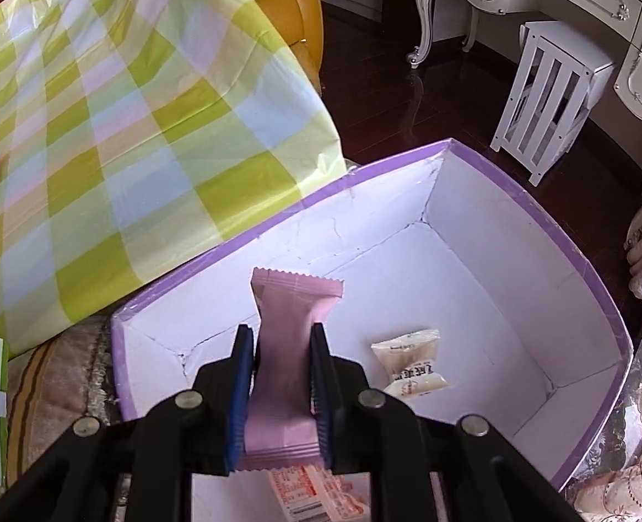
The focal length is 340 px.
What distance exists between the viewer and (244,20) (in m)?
0.209

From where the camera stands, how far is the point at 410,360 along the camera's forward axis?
0.858 ft

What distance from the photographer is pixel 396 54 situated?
1376 millimetres

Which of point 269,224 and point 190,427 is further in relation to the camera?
point 269,224

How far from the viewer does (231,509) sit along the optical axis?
0.628 ft

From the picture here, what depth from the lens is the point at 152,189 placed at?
0.203 m

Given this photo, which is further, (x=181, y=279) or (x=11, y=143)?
(x=11, y=143)

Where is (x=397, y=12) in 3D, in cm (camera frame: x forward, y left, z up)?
(124.0, -39.3, 113.8)

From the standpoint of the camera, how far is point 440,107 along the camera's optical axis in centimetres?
117.5

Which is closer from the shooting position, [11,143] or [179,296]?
[179,296]

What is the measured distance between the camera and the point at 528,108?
82.2cm

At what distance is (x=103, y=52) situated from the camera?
0.967 ft

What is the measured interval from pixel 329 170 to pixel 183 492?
19.4 centimetres

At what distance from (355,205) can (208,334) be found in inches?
6.59

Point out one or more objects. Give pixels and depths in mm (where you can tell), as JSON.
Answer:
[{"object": "purple-rimmed box", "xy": [603, 297]}, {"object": "table", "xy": [151, 110], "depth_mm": 246}, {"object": "pink packet", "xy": [286, 358], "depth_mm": 111}]

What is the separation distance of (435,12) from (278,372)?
1.622 m

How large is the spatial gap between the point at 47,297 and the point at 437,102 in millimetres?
1379

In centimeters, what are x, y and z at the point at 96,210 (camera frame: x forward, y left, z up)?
(19.7, 15.5, 3.5)
